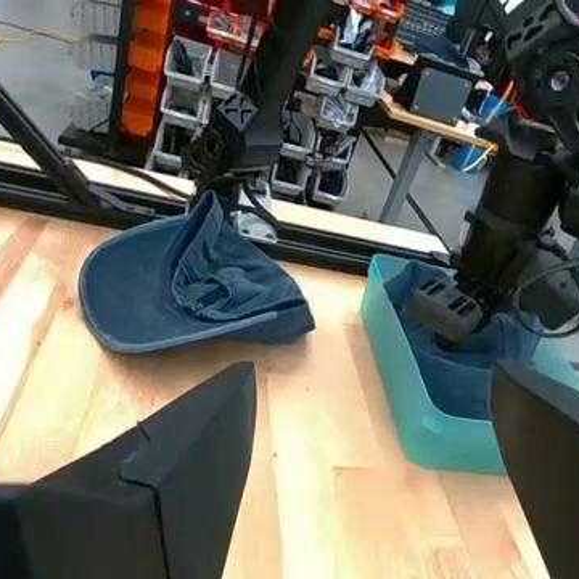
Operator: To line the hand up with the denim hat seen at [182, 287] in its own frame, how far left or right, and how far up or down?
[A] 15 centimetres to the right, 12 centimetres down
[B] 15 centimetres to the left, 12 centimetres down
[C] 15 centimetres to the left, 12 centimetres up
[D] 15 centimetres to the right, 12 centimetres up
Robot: [B] 15 centimetres to the left, 12 centimetres down
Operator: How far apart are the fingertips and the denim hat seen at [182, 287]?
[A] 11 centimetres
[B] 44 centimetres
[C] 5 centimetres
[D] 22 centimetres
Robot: [B] 44 centimetres
